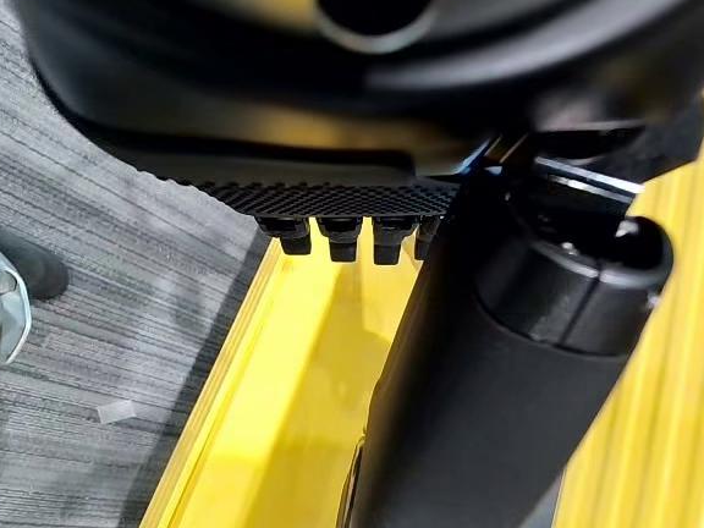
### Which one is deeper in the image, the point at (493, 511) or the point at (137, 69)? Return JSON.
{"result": "point at (493, 511)"}

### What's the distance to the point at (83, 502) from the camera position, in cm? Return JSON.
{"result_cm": 49.7}

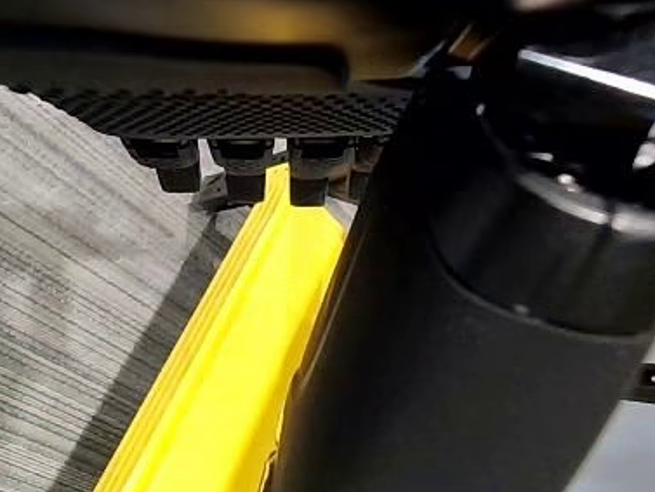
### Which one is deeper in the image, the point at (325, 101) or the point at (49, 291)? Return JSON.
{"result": "point at (49, 291)"}

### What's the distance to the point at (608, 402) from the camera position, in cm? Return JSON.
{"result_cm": 6.8}

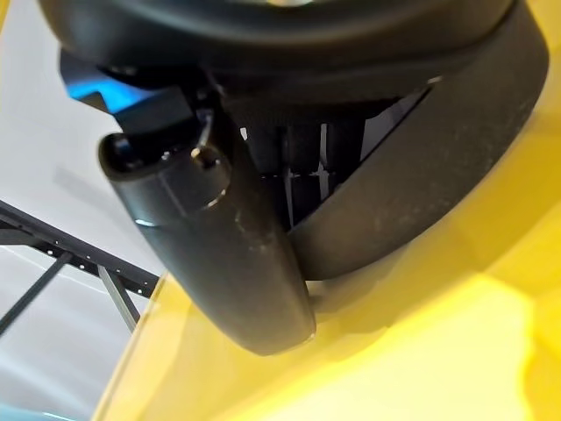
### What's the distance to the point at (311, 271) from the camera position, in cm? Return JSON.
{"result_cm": 9.5}

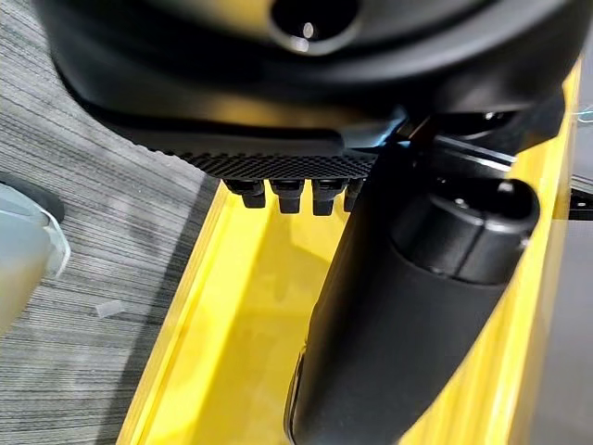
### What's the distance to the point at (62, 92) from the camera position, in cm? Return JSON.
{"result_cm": 47.3}

